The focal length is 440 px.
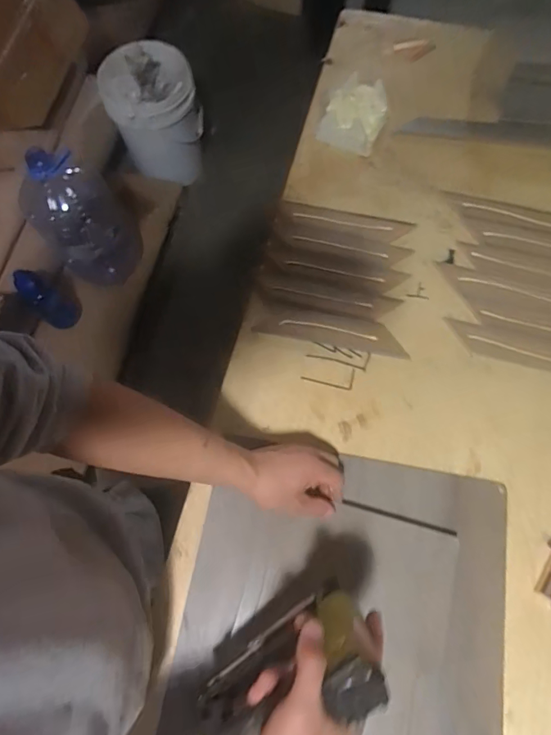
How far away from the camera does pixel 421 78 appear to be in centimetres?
81.1

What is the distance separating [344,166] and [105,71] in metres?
1.16

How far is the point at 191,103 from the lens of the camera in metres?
1.48

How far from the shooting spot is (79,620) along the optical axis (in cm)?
33.6

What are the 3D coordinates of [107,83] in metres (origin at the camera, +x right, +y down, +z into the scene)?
(-0.550, -0.930, 1.439)

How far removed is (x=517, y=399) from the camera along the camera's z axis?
609 millimetres

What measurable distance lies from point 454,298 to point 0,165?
4.543ft

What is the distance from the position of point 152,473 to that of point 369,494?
0.29 m

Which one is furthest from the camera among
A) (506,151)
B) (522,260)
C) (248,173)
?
(248,173)

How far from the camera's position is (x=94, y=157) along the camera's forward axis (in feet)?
5.68

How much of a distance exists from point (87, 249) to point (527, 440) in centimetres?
120.3

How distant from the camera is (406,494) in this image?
57.3cm

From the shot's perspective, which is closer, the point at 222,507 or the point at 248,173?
the point at 222,507

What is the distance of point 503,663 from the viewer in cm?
50.0

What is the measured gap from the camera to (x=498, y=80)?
780 millimetres

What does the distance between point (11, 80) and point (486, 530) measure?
1.46 meters

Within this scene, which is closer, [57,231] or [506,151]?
[506,151]

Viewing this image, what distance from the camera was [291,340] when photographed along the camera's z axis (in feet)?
2.10

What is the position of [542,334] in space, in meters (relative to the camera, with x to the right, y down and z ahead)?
(0.386, -0.047, 0.634)

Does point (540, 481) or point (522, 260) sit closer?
point (540, 481)

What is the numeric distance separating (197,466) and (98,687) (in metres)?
0.19

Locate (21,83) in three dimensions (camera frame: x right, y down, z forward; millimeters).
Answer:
(-658, -735, 1138)

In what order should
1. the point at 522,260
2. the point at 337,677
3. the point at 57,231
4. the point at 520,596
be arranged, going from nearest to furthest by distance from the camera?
the point at 337,677 → the point at 520,596 → the point at 522,260 → the point at 57,231
